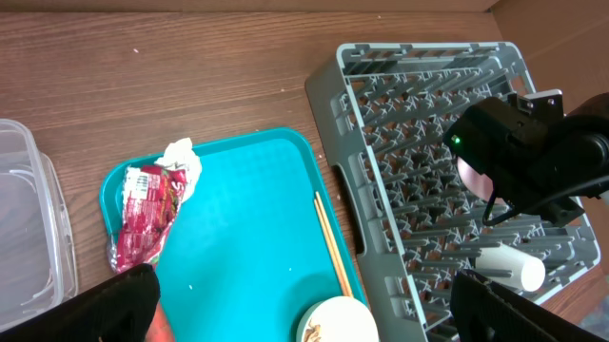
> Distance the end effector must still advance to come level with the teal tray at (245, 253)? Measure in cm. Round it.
27 centimetres.
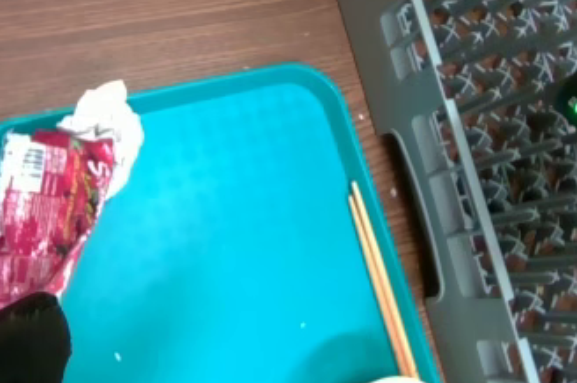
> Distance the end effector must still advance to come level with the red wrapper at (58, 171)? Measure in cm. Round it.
26 centimetres.
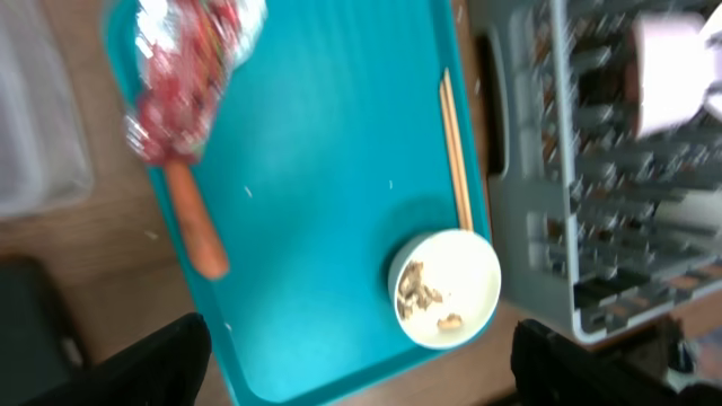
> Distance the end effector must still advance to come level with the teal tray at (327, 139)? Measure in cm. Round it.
27 centimetres.
